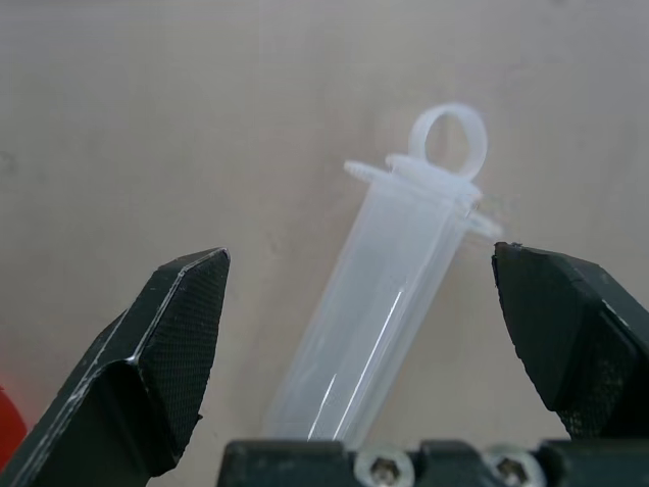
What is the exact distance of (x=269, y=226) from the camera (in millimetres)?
151

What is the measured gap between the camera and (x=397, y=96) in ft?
0.471

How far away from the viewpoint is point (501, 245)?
0.100 meters

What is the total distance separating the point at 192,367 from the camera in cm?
7.4

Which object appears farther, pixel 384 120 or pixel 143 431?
pixel 384 120

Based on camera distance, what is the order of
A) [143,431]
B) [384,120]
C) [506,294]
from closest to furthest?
1. [143,431]
2. [506,294]
3. [384,120]

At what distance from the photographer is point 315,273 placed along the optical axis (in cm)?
14.7

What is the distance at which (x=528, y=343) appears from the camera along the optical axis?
0.272 feet

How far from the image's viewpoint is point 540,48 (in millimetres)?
143

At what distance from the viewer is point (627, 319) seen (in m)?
0.062

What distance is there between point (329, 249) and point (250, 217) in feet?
0.104

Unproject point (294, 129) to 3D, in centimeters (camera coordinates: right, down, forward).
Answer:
(-1.1, -4.3, 14.9)

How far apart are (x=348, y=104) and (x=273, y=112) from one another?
28 mm

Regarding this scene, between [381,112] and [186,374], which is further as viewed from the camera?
[381,112]

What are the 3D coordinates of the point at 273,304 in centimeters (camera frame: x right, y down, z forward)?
(-1.8, 2.2, 14.7)

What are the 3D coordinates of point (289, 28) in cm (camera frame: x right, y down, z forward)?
(-1.3, -8.1, 14.9)

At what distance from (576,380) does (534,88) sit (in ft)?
0.366

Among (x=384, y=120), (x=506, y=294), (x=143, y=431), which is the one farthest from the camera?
(x=384, y=120)

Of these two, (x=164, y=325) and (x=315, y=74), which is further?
(x=315, y=74)

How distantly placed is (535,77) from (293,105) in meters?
0.087

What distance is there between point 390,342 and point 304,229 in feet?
0.165

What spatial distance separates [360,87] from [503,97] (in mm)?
50

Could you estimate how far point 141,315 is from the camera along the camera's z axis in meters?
0.066
